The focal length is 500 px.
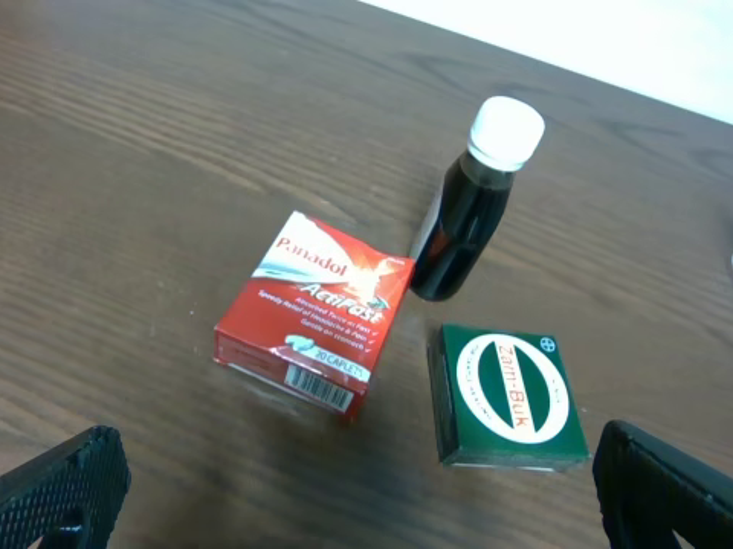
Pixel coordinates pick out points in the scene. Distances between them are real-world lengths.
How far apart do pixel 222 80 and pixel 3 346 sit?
257 millimetres

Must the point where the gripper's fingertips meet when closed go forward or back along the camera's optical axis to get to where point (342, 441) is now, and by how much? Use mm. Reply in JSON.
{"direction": "forward", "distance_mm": 129}

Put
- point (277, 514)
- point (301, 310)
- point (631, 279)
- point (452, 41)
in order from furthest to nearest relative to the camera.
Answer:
point (452, 41) > point (631, 279) > point (301, 310) > point (277, 514)

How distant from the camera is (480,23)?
544 millimetres

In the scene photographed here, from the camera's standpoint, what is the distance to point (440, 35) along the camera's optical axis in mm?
532

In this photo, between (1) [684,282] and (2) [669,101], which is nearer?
(1) [684,282]

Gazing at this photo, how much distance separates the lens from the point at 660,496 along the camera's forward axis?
78mm

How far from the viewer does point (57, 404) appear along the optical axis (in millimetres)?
204

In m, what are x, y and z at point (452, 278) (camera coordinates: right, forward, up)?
(0.047, 0.276, -0.002)

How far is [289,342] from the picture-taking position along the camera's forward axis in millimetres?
216

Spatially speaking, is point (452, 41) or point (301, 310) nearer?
point (301, 310)

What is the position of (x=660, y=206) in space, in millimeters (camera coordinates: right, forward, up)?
(242, 416, 56)

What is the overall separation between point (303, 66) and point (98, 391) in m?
0.322

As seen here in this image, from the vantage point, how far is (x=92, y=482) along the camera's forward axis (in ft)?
0.267

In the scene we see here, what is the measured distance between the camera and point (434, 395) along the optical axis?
0.248 m

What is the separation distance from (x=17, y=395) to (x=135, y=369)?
4.7cm

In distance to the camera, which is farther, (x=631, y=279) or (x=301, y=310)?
(x=631, y=279)

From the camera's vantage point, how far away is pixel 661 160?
467 mm

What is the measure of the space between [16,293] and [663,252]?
1.369ft

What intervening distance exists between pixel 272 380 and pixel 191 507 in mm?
61

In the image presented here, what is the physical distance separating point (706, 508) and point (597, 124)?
0.485m

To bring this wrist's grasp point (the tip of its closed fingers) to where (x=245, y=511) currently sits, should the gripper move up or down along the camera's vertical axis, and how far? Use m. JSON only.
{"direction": "down", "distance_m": 0.062}

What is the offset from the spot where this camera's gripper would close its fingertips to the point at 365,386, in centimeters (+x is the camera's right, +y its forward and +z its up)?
(0.4, 11.8, -1.4)

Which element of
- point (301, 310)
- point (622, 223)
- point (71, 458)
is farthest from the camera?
point (622, 223)

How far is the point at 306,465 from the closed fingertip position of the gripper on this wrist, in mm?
130

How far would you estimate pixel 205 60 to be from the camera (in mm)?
396

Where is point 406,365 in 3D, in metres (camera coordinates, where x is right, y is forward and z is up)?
(0.021, 0.259, -0.047)
